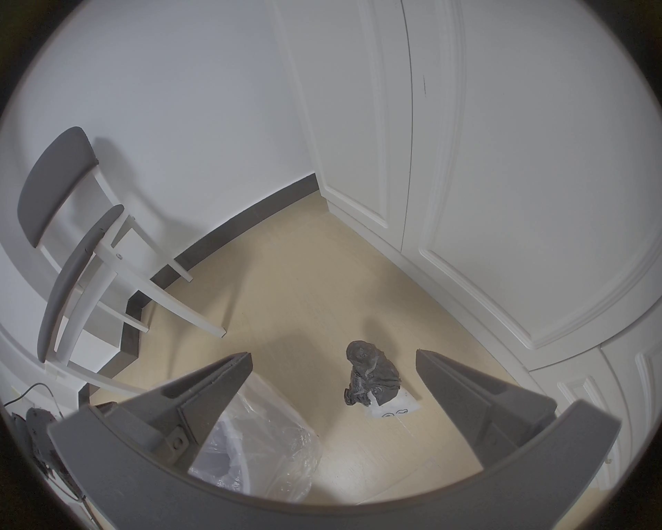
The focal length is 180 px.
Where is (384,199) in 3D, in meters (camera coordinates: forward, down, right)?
(0.374, -0.146, 0.118)

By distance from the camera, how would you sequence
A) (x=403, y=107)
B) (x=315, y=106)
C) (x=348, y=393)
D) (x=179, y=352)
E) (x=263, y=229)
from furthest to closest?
(x=263, y=229) > (x=179, y=352) > (x=315, y=106) > (x=348, y=393) > (x=403, y=107)

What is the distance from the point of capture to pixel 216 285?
0.619 metres

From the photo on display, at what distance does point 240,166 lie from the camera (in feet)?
1.994

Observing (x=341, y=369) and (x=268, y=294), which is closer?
(x=341, y=369)

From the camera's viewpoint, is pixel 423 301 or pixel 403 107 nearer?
pixel 403 107

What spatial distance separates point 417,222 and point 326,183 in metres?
0.373

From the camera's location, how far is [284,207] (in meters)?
0.834

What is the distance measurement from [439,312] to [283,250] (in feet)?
1.791

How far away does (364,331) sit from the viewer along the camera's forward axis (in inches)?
16.73

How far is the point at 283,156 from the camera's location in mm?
682

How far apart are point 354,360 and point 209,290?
2.043 feet

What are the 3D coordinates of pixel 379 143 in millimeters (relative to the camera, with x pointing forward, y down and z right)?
(280, -223, 88)

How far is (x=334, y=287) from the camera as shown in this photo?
517 millimetres

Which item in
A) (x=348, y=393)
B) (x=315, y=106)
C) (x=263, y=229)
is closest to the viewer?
(x=348, y=393)

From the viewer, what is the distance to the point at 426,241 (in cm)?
33.1

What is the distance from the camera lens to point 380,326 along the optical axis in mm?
423

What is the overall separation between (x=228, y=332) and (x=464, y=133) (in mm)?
690

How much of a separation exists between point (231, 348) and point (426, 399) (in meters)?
0.521

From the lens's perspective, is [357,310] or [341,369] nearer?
[341,369]

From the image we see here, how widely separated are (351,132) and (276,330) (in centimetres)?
51.9

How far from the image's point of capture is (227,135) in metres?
0.505

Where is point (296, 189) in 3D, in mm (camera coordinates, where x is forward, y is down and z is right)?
(811, -364, -169)
